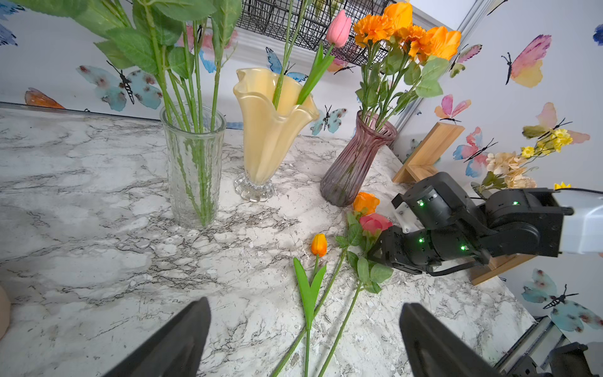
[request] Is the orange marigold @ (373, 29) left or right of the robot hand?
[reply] right
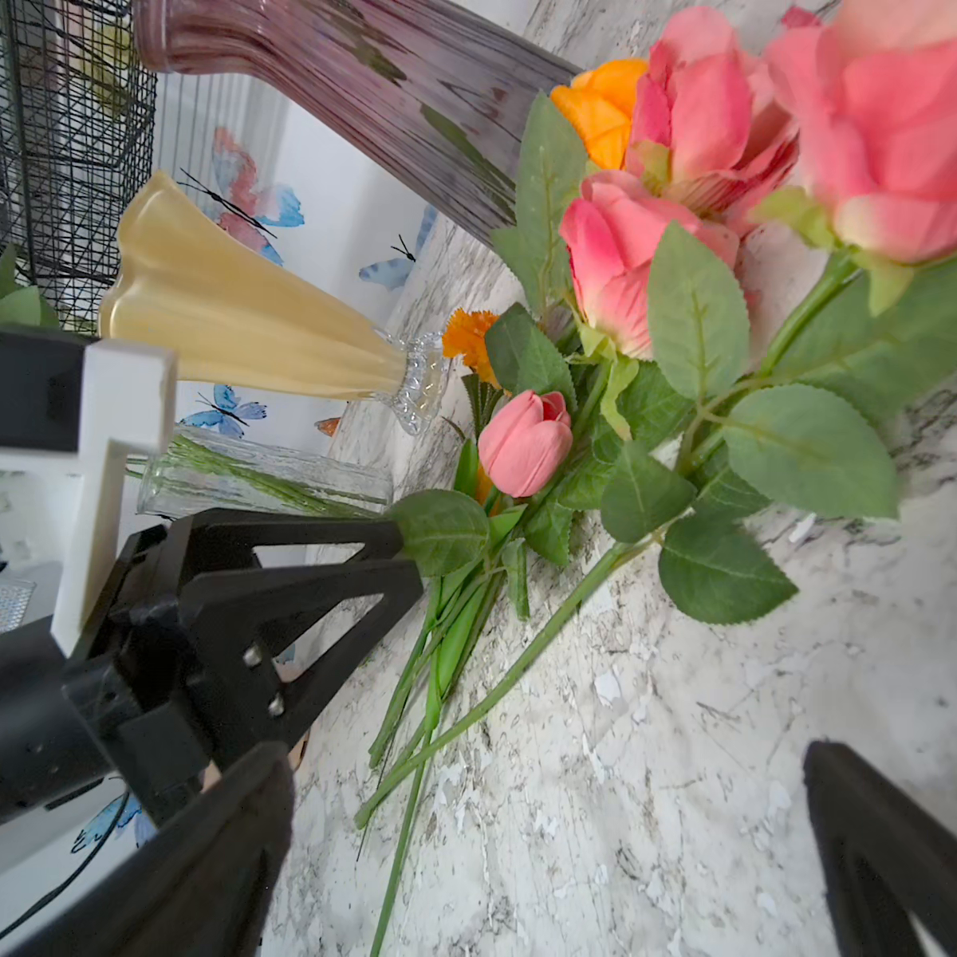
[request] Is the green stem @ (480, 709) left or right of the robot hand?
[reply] left
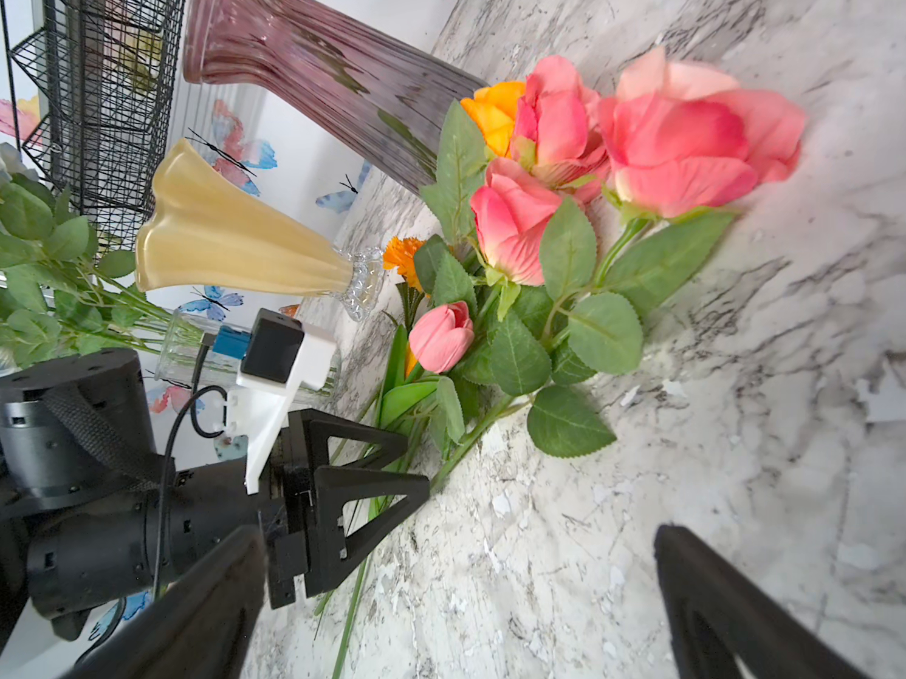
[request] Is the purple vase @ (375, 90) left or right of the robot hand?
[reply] left
